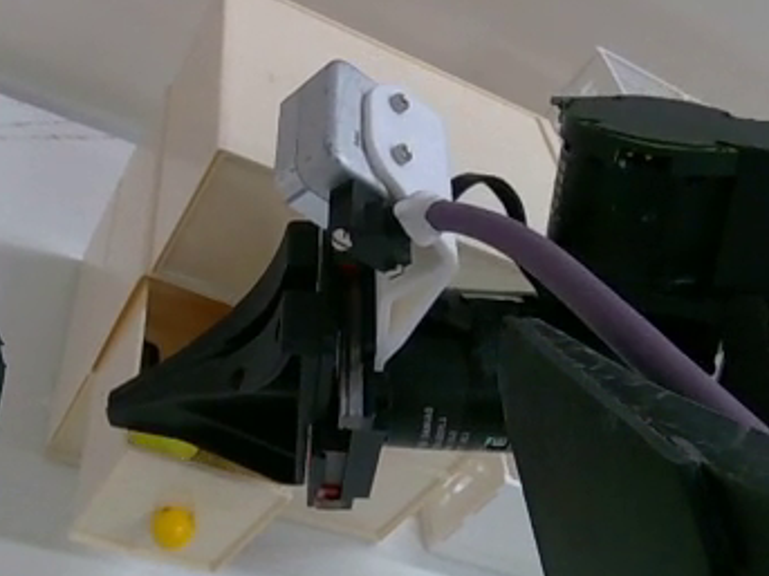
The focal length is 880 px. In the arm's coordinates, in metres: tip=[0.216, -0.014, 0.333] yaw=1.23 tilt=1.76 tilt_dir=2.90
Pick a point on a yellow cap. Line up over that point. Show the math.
Yellow cap: pixel (173, 525)
Spot straight below the gripper: below the image
Error right in the image ≈ 0.065 m
Error up in the image ≈ 0.106 m
Image right, in the arm's axes = (cos(yaw), sin(yaw)) = (cos(1.23), sin(1.23)) = (0.334, 0.942)
Image up, in the arm's axes = (-sin(yaw), cos(yaw)) = (-0.942, 0.334)
Move = error right × image right + error up × image up = 0.065 × (0.334, 0.942) + 0.106 × (-0.942, 0.334) = (-0.078, 0.097) m
Goal = tip + move = (0.216, -0.014) + (-0.078, 0.097) = (0.138, 0.083) m
Distance to move = √((-0.078)² + 0.097²) = 0.124 m
Lined up already (within 0.02 m)? 0.124 ≥ 0.02, so no
